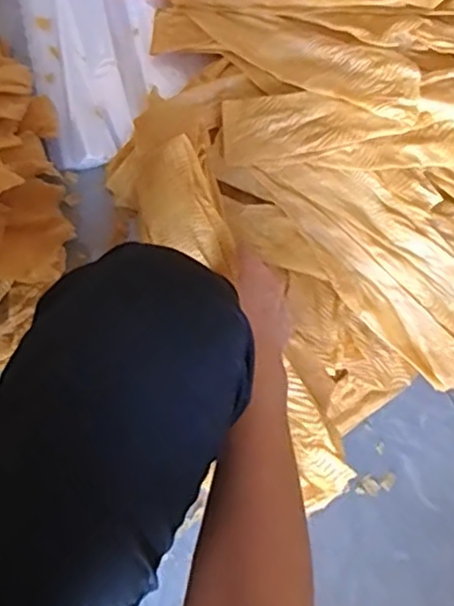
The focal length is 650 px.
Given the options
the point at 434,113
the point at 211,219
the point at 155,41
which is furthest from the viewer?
the point at 155,41

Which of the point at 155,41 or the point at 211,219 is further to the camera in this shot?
the point at 155,41

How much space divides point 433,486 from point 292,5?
0.545 metres

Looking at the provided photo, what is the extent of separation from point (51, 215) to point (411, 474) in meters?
0.470

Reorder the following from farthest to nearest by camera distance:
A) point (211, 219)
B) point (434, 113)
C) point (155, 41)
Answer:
point (155, 41), point (434, 113), point (211, 219)

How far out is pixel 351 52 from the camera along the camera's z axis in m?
0.694

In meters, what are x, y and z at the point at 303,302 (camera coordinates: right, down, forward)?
(0.081, -0.006, 0.738)

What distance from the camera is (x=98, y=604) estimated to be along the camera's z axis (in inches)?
15.51

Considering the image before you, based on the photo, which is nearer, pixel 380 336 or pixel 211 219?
pixel 211 219

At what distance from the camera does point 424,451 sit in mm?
785

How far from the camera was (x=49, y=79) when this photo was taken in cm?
75.6

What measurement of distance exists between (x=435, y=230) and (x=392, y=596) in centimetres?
37.7

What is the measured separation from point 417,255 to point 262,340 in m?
0.254

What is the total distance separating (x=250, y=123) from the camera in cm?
71.4

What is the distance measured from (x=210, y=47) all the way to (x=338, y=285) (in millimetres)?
310

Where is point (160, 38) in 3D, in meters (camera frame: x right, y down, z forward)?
(-0.081, -0.328, 0.759)

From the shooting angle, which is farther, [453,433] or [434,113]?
[453,433]

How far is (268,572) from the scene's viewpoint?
39.9cm

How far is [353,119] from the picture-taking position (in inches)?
27.29

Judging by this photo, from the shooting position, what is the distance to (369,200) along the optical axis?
712 mm

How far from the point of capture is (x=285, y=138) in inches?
27.77

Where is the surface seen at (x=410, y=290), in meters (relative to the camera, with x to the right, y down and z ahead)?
(0.189, -0.020, 0.721)

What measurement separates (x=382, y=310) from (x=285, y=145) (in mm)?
201
